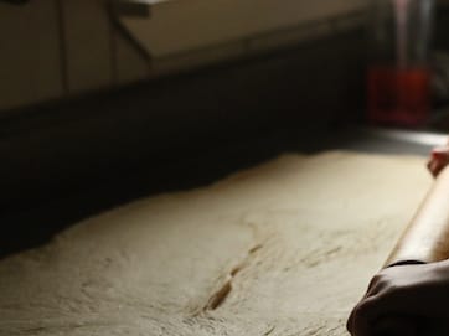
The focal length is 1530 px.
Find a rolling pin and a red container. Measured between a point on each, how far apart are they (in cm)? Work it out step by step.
Rolling pin: at (438, 241), depth ≈ 162.3 cm
Red container: at (397, 96), depth ≈ 240.4 cm
Offset in the image plane ≈ 22.4 cm
Depth offset = 240.4 - 162.3 = 78.1 cm
Distance = sqrt(offset in the image plane^2 + depth offset^2) = sqrt(22.4^2 + 78.1^2) = 81.2 cm
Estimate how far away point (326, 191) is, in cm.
204.0
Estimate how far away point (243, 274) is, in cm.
177.2
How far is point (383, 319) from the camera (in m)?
1.50
